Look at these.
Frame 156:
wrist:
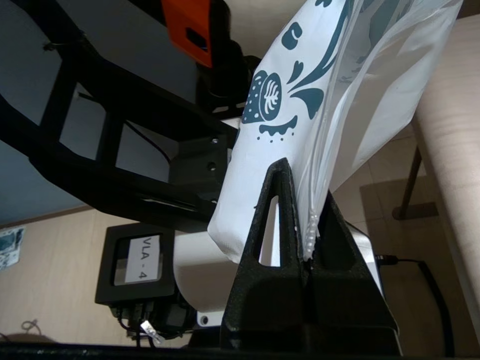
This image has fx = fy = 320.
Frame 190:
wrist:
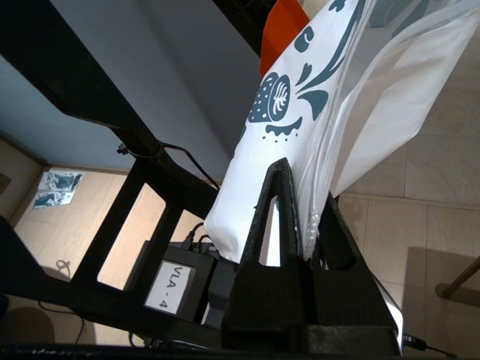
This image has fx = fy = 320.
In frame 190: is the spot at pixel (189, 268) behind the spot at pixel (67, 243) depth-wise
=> No
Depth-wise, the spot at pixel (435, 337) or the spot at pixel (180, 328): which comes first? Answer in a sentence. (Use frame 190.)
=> Out of the spot at pixel (435, 337) and the spot at pixel (180, 328), closest to the camera is the spot at pixel (180, 328).
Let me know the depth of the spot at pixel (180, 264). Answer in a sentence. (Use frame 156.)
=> The image puts the spot at pixel (180, 264) at a depth of 27.2 centimeters.
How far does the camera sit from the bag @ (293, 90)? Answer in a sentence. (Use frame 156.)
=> The distance from the camera to the bag @ (293, 90) is 14.3 centimeters.
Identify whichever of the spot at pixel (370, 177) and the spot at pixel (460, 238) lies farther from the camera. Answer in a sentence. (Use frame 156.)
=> Between the spot at pixel (460, 238) and the spot at pixel (370, 177), the one that lies farther from the camera is the spot at pixel (370, 177).
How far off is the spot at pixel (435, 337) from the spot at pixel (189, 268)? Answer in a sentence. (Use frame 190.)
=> From the spot at pixel (189, 268) to the spot at pixel (435, 337) it is 79.4 centimeters.
